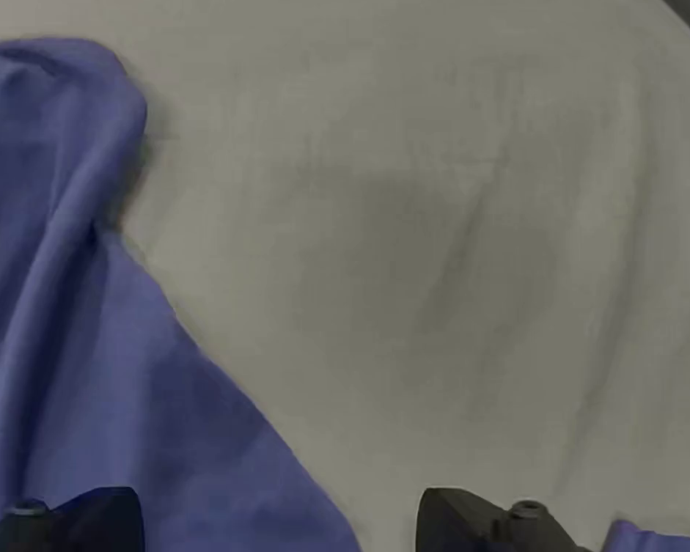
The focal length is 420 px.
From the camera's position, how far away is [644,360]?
6.44 inches

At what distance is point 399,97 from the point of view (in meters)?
0.215

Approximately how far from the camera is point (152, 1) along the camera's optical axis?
0.249 m

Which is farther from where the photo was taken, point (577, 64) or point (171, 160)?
point (577, 64)

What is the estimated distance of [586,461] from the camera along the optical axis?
141mm

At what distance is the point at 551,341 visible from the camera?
159 mm

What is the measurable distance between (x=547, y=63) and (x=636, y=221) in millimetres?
141

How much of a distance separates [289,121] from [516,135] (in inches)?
4.92

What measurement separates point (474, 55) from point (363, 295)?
201mm

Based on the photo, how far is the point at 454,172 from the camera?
19.3 centimetres

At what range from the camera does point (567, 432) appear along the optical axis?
0.144 metres

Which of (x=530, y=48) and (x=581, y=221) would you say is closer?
(x=581, y=221)

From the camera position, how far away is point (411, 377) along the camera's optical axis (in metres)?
0.149

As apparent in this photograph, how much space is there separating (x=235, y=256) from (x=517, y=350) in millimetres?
116

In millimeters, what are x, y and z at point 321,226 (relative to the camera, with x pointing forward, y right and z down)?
(168, -9, -20)

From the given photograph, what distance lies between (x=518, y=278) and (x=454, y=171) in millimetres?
59

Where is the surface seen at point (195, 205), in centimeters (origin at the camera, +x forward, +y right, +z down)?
(16.2, -6.1, -3.0)

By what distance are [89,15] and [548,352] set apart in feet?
1.197

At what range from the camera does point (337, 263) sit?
0.527 feet

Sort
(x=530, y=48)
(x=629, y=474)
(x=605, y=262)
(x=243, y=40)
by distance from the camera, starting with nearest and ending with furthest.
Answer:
(x=629, y=474) < (x=605, y=262) < (x=243, y=40) < (x=530, y=48)

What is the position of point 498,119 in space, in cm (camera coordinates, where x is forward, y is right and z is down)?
(22.0, 8.9, -8.9)

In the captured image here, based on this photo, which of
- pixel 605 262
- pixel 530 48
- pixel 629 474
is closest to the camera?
pixel 629 474

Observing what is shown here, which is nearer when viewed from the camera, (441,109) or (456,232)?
(456,232)
